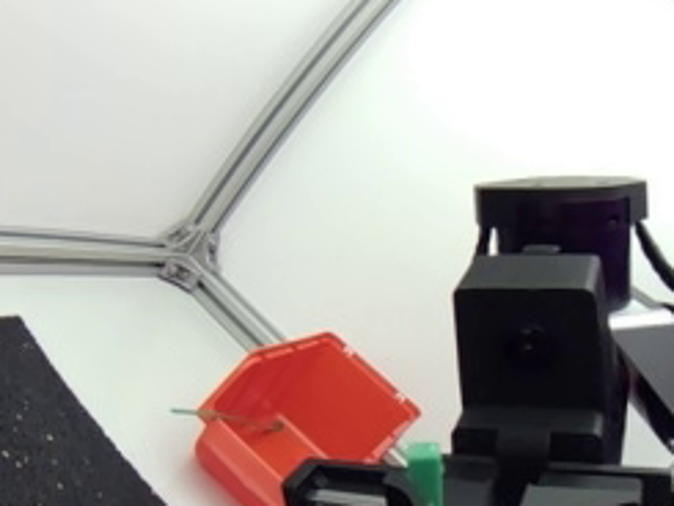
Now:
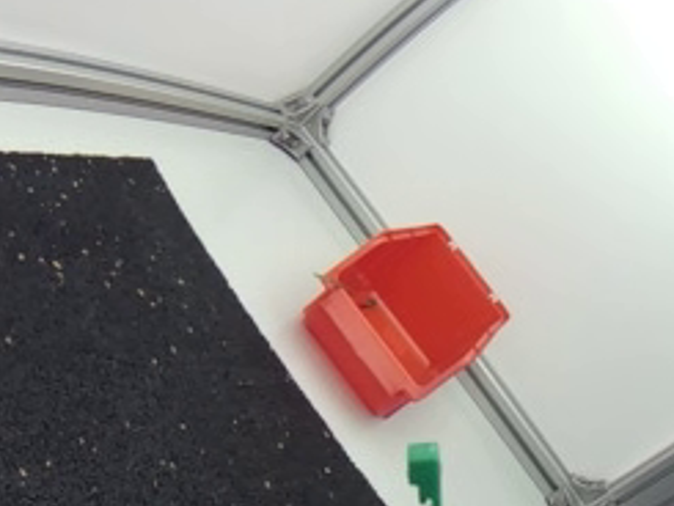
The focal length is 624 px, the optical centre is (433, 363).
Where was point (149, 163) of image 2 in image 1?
[17, 321]
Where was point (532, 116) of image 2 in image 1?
[412, 199]
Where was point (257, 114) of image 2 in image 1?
[138, 252]
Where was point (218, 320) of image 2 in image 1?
[92, 471]
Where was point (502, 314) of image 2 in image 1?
[411, 412]
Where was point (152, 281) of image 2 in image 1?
[18, 441]
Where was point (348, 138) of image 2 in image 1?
[236, 260]
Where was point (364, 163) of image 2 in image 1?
[255, 283]
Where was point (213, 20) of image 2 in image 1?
[68, 164]
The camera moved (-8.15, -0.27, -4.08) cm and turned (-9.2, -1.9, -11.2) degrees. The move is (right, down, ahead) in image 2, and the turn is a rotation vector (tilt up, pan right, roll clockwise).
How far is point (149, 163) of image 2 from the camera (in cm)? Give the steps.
Match in image 1: (17, 321)
Lens distortion: too large to triangulate
Depth by eye ≈ 52.0 cm
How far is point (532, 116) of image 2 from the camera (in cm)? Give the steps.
Match in image 1: (412, 199)
Lens distortion: too large to triangulate
Depth by eye ≈ 78.8 cm
